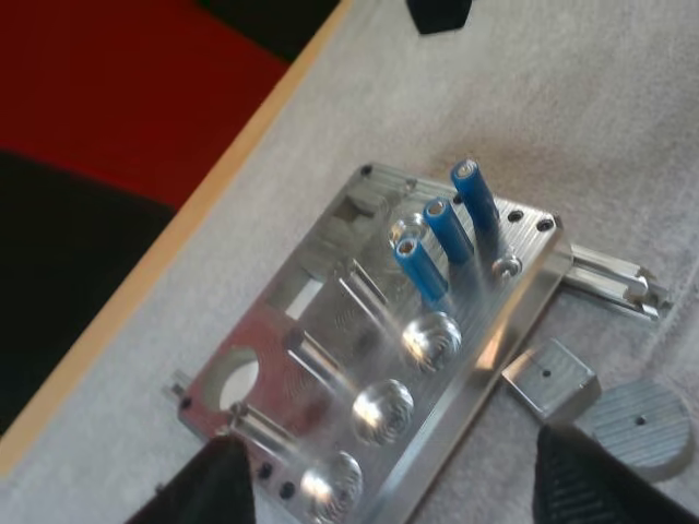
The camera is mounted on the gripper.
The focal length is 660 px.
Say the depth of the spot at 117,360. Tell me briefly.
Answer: The spot at 117,360 appears at a camera distance of 63.1 centimeters.
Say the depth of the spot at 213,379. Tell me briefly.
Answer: The spot at 213,379 appears at a camera distance of 49.1 centimeters.
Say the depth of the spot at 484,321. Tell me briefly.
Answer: The spot at 484,321 appears at a camera distance of 40.2 centimeters.
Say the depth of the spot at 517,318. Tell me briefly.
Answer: The spot at 517,318 appears at a camera distance of 41.3 centimeters.
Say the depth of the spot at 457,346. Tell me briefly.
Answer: The spot at 457,346 appears at a camera distance of 40.2 centimeters.
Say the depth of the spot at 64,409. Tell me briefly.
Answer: The spot at 64,409 appears at a camera distance of 62.5 centimeters.
